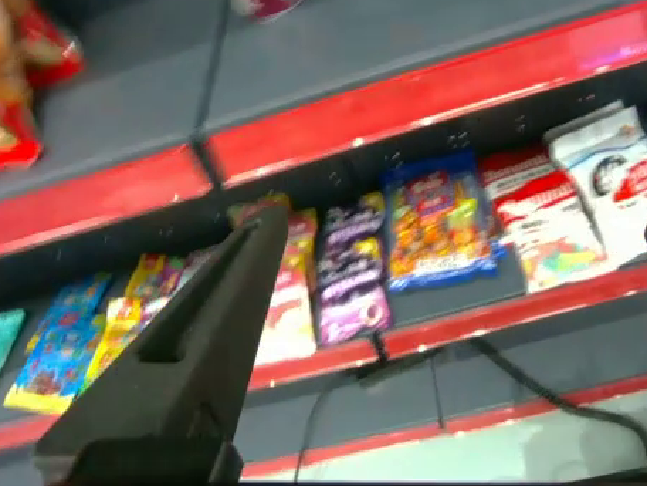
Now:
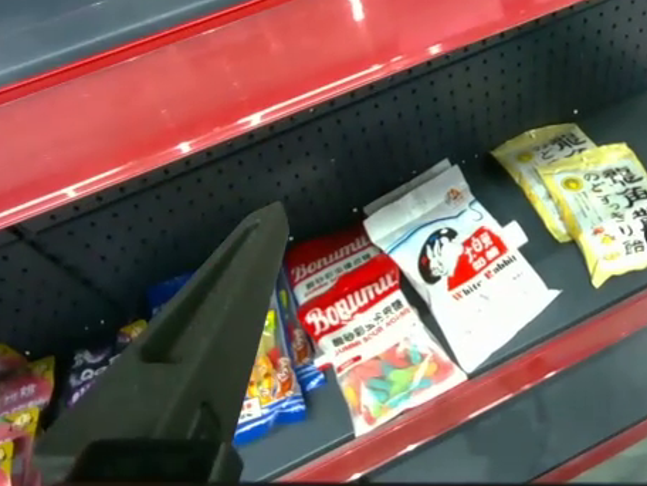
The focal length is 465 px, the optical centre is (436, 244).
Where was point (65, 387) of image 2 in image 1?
[323, 230]
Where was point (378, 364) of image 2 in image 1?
[551, 247]
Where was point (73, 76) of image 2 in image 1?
[527, 40]
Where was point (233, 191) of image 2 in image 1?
hidden
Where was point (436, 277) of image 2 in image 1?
[604, 192]
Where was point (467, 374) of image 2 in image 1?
[617, 266]
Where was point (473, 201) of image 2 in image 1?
[642, 137]
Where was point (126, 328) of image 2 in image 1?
[366, 196]
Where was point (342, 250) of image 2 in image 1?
[526, 162]
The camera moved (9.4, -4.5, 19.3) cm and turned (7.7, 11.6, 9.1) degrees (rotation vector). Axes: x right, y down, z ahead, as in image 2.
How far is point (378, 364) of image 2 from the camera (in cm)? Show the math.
Match in image 1: (551, 247)
Lens distortion: small
With the camera's turn undone = (551, 247) rotated by (-7.7, -11.6, -9.1) degrees = (459, 298)
Disparity in x = 459 − 378 = 81 px
Pixels from centre = 459 − 436 = 23 px
Depth = (focal length × move right − pixels from centre × move ahead) / disparity = (465 × 9.4 − 23 × 19.3) / 81 = (4371 − 443.9) / 81 = 3927.1 / 81 = 48.5 cm
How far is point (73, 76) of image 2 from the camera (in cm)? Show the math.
Match in image 1: (527, 40)
Lens distortion: too large to triangulate
Estimated depth ≈ 14.9 cm
